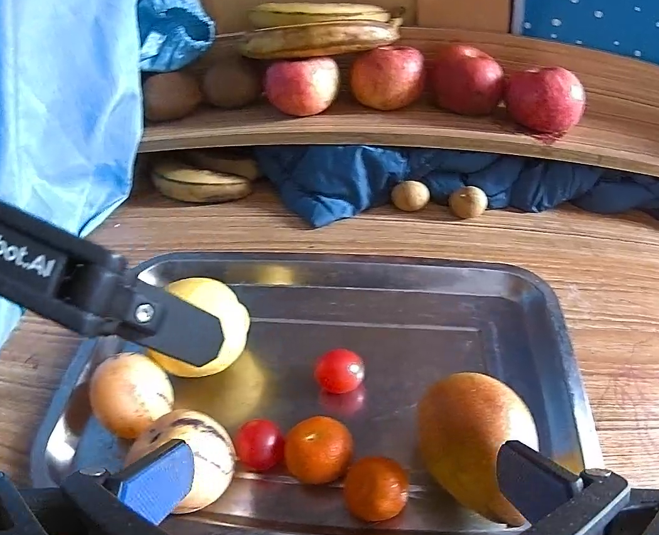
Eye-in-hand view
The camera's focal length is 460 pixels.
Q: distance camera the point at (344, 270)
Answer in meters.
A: around 0.325 m
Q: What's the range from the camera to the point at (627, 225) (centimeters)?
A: around 37.7 cm
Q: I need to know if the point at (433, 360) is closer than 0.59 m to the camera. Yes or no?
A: yes
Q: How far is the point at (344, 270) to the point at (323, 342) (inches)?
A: around 2.3 in
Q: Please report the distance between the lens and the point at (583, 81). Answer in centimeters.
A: around 40.0 cm
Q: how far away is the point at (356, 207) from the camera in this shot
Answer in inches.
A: around 15.6 in
